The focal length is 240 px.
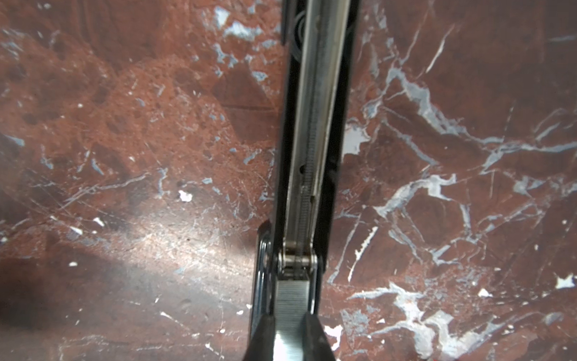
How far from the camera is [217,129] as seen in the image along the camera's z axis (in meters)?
0.108

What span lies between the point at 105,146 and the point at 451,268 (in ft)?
0.600

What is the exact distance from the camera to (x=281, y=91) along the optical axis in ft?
0.345

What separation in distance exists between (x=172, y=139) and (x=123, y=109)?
0.89 inches

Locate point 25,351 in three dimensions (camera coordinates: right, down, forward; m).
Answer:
(-0.140, 0.085, 0.124)

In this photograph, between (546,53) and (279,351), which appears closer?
(279,351)

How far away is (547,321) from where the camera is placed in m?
0.147

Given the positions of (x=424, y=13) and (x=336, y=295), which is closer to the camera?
(x=424, y=13)

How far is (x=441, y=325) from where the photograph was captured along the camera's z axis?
0.141 m

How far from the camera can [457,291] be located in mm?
137

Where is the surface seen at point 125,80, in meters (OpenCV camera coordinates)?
(-0.068, -0.039, 0.101)

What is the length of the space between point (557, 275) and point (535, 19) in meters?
0.131

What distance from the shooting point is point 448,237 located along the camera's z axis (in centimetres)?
12.9

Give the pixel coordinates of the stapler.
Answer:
(284, 149)

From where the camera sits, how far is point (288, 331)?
90 mm

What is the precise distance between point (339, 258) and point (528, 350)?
14.1cm

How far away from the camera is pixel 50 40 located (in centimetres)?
9.6
